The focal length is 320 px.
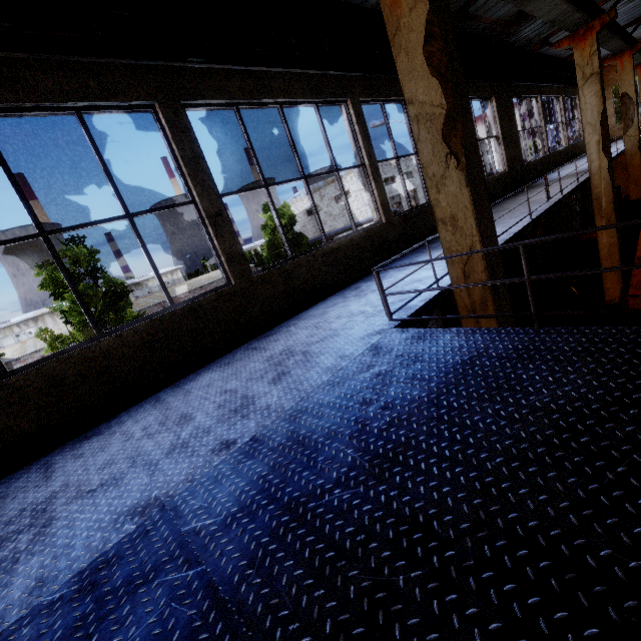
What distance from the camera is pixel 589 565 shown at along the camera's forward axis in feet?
3.21

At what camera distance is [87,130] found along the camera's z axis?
3.89 m

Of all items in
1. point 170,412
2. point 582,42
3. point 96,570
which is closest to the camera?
point 96,570

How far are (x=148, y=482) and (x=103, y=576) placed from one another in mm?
695

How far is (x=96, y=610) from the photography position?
1.44 meters

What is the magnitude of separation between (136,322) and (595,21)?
41.6 ft

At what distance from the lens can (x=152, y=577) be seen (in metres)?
1.50

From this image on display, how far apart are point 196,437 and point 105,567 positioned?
3.47 ft

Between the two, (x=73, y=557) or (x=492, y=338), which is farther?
(x=492, y=338)

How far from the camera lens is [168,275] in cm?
4544

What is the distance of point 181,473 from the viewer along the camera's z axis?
2.24m

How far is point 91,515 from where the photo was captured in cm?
214

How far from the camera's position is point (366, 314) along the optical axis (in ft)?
14.0

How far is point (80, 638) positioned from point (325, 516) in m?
1.11

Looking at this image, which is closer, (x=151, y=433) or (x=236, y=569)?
(x=236, y=569)

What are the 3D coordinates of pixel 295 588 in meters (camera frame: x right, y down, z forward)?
(-0.09, 1.02, 1.22)

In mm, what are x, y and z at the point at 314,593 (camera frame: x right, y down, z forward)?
(-20, 1004, 1179)

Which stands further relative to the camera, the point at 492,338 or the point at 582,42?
the point at 582,42

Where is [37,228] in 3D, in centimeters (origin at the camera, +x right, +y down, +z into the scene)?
(-316, -102, 358)

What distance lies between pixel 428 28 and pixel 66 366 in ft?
17.2

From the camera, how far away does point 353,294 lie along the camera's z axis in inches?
224

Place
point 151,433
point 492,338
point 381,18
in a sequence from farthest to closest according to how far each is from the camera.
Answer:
point 381,18, point 151,433, point 492,338

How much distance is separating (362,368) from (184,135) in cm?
420
